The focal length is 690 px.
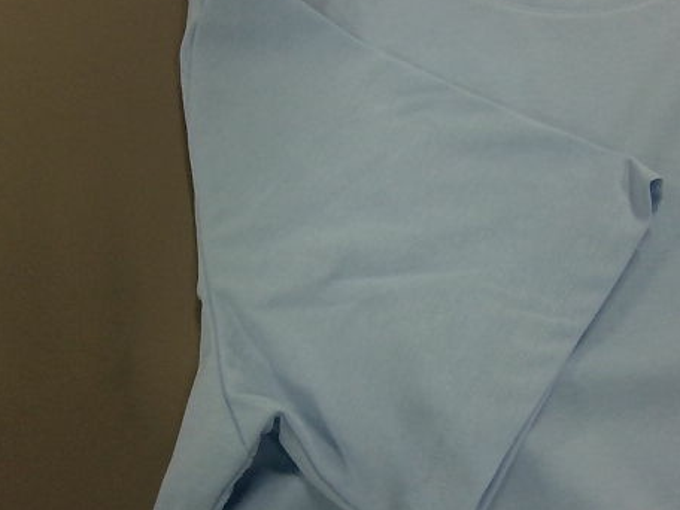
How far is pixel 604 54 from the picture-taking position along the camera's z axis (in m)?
0.320

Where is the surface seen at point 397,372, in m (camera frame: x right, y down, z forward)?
(0.022, 0.044, 0.264)

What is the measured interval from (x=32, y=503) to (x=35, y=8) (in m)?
0.259

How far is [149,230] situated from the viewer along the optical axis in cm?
30.8

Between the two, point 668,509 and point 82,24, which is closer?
point 668,509

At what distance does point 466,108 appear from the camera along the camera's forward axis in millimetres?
313

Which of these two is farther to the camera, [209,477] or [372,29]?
[372,29]

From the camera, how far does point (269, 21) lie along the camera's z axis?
1.118 ft

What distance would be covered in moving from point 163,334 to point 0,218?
0.103 m

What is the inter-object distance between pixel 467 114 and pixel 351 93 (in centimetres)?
5.5

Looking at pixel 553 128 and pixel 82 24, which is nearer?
pixel 553 128

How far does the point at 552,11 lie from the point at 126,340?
249 mm

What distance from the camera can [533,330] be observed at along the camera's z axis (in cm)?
26.6

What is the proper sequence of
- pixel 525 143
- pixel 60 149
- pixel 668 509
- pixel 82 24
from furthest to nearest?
pixel 82 24 > pixel 60 149 > pixel 525 143 > pixel 668 509

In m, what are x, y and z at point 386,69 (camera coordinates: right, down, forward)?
(0.022, -0.088, 0.329)

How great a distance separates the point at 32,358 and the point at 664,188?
0.890ft

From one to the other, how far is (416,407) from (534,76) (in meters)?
0.163

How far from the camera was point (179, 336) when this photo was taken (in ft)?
0.937

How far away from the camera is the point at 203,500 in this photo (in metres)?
0.245

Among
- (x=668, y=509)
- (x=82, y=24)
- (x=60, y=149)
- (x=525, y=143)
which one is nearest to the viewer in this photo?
(x=668, y=509)

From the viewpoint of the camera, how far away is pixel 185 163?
322 millimetres

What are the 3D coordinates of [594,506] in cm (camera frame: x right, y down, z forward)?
(8.7, 8.6, 23.9)

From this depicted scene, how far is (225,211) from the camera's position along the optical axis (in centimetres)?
30.2
